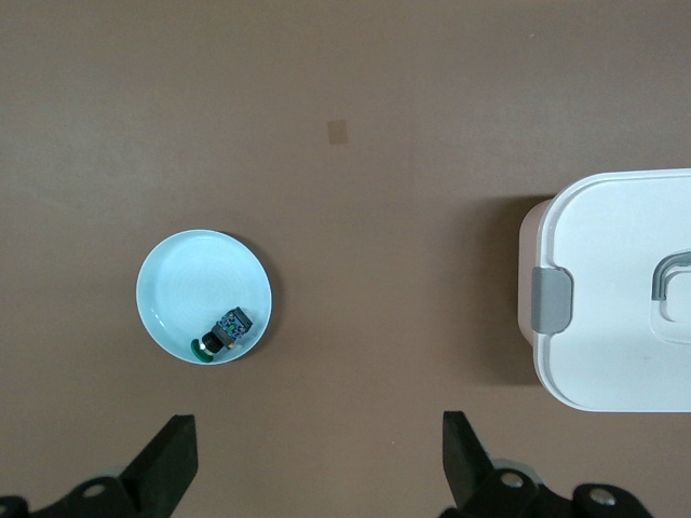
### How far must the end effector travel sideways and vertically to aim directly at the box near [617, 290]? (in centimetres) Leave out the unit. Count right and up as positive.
[26.4, 1.6]

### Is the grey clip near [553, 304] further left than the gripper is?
no

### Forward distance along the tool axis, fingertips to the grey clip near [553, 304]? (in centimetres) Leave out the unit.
23.4

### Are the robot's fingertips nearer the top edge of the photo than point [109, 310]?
no

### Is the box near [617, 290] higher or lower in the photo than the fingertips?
higher

